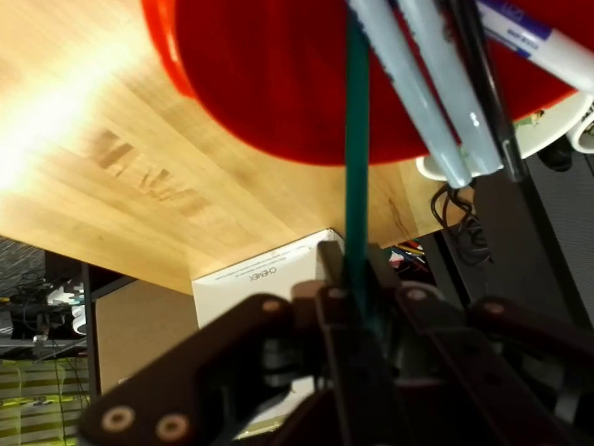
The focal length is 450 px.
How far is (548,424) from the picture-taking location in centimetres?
7.5

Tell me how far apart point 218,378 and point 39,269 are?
3.097 m

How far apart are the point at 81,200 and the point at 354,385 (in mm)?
256

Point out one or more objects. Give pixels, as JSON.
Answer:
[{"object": "green pen", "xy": [357, 148]}]

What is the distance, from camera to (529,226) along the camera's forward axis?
0.249 metres

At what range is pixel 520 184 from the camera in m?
0.255

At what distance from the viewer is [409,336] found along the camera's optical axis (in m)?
0.117

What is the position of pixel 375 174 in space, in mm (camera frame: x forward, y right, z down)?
(354, 60, -37)

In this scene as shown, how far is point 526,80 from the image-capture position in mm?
138

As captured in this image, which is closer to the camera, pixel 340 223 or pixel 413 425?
pixel 413 425

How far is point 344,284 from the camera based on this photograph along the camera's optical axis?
5.28 inches

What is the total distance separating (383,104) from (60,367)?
4.049m

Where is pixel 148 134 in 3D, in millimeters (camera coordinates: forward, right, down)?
(245, -82, -48)

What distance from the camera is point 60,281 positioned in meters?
1.555

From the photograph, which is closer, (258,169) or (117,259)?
(258,169)

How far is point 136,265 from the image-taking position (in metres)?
0.401

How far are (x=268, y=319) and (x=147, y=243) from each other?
28.2 cm

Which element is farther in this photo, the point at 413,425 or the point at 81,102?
the point at 81,102
